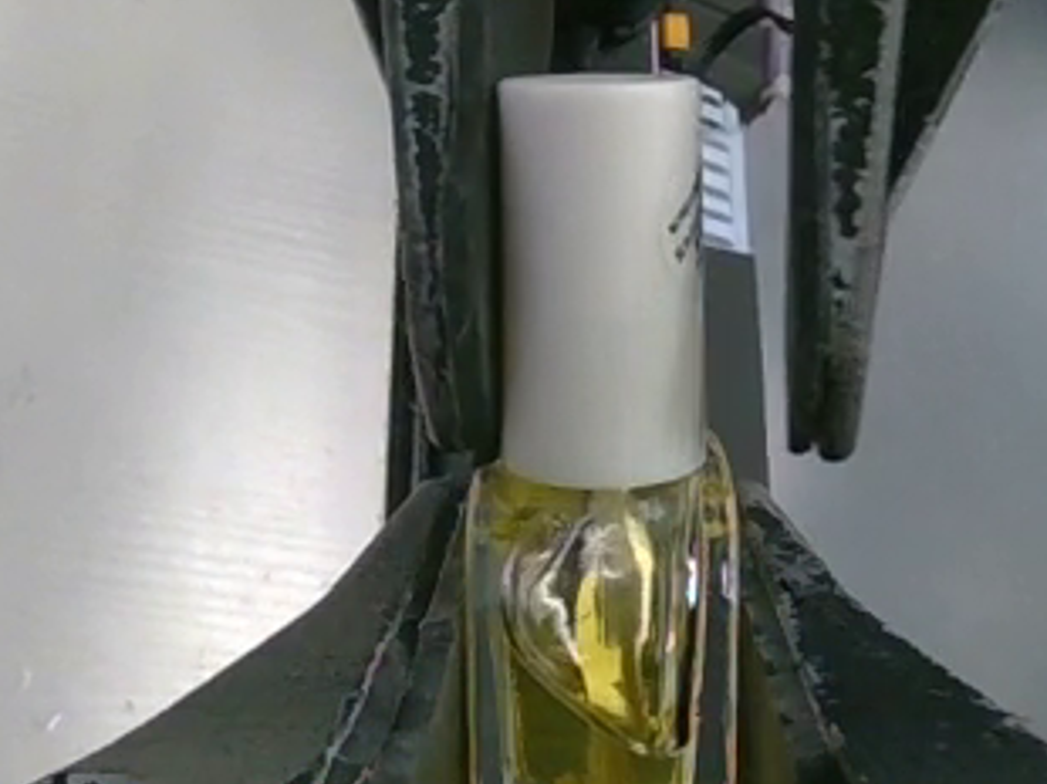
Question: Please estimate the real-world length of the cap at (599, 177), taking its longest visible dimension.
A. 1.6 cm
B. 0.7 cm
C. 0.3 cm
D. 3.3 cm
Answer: D. 3.3 cm

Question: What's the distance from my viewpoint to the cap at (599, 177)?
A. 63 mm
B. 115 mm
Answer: B. 115 mm

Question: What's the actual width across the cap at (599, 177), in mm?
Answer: 16 mm

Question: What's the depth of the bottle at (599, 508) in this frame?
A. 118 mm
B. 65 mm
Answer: A. 118 mm

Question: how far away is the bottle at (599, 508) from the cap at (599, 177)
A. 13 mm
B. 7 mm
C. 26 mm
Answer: C. 26 mm

